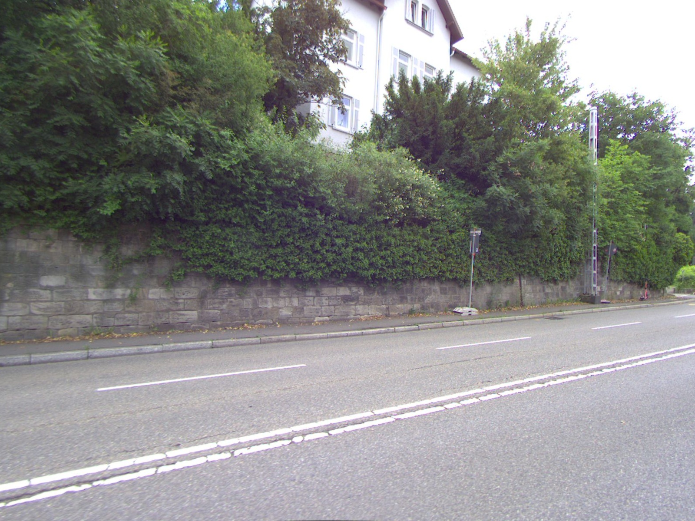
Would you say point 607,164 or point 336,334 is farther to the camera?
point 607,164

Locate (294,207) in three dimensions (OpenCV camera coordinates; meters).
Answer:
(-1.47, -1.39, 11.66)

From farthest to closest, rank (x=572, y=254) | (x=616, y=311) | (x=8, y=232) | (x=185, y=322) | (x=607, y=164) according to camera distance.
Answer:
1. (x=607, y=164)
2. (x=572, y=254)
3. (x=616, y=311)
4. (x=185, y=322)
5. (x=8, y=232)

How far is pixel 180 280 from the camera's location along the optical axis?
1035 centimetres

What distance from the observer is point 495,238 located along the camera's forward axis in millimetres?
17182

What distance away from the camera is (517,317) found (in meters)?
14.9

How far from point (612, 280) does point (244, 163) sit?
22258 millimetres

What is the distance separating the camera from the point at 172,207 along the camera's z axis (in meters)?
9.86

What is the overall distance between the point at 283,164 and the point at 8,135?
18.7ft

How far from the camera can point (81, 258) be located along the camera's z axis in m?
9.24

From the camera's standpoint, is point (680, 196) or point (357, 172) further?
point (680, 196)

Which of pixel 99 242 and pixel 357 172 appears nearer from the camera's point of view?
pixel 99 242

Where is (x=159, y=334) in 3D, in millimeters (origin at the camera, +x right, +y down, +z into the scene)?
(-4287, 1626, 9568)

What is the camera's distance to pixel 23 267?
341 inches

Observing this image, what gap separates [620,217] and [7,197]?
26.1 m

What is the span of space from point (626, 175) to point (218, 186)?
23.0m

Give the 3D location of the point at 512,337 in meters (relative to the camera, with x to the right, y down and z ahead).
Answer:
(3.74, 1.67, 9.86)

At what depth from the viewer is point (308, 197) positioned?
11823mm

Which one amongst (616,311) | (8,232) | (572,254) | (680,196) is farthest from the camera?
(680,196)

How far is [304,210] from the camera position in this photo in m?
11.7

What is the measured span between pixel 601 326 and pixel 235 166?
10.4 m

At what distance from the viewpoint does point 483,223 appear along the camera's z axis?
16.5 metres

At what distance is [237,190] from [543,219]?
12.4 meters
